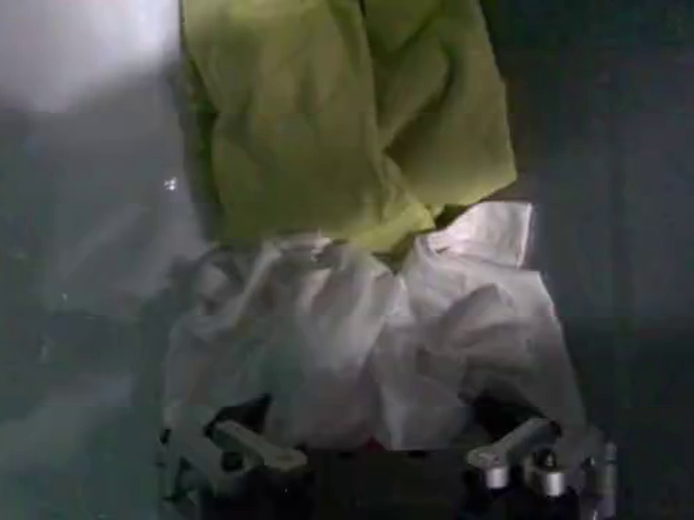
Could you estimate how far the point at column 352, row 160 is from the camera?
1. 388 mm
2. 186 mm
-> 2
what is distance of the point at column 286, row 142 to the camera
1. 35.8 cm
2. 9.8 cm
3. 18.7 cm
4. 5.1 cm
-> 3
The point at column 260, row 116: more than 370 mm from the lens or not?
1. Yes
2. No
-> 2
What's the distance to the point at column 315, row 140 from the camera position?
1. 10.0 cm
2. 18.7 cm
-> 2
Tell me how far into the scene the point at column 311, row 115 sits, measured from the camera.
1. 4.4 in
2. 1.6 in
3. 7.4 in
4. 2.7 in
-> 3
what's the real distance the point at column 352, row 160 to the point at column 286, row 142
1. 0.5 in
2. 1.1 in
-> 2
